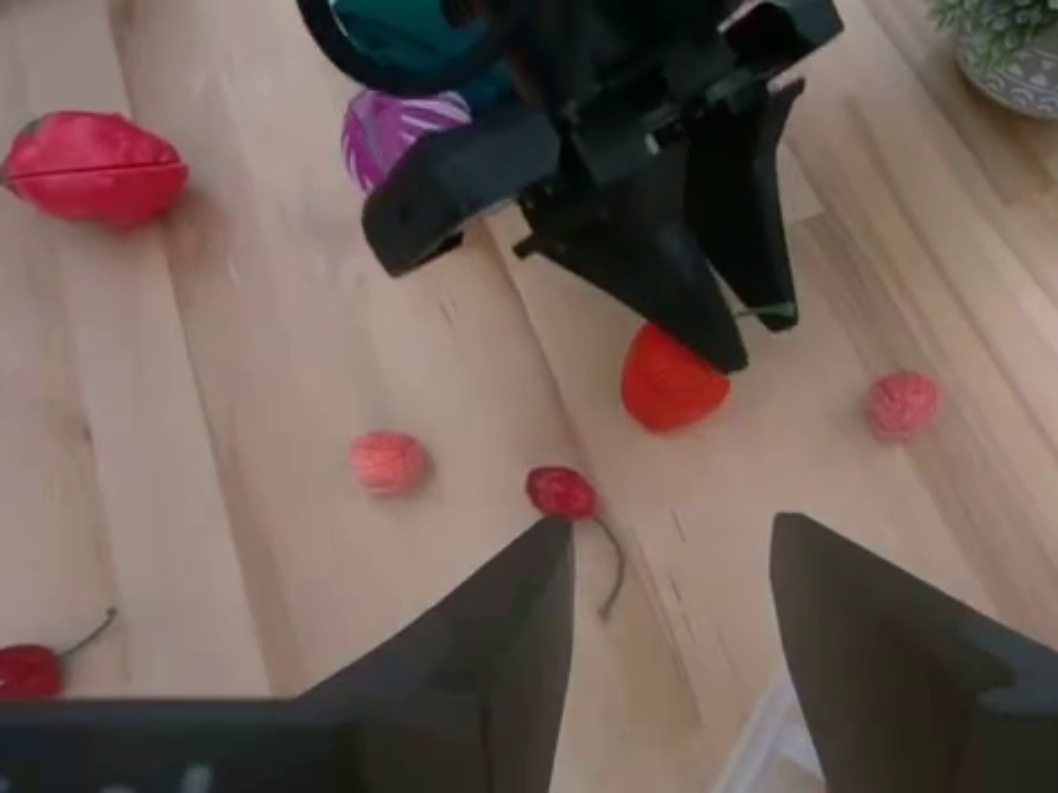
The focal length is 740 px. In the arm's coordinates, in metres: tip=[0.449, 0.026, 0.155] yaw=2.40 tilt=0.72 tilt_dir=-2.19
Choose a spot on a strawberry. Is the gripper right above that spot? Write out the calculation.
Strawberry: pixel (670, 382)
Going straight down, the gripper lands at: (694, 623)
Error right in the image ≈ -0.005 m
Error up in the image ≈ 0.081 m
Image right, in the arm's axes = (cos(yaw), sin(yaw)) = (cos(2.40), sin(2.40)) = (-0.737, 0.675)
Image up, in the arm's axes = (-sin(yaw), cos(yaw)) = (-0.675, -0.737)
Move = error right × image right + error up × image up = -0.005 × (-0.737, 0.675) + 0.081 × (-0.675, -0.737) = (-0.051, -0.063) m
New position = tip + move = (0.449, 0.026) + (-0.051, -0.063) = (0.398, -0.037) m
Length of the move = √((-0.051)² + (-0.063)²) = 0.081 m
Lined up (within 0.02 m)? 0.081 ≥ 0.02, so no
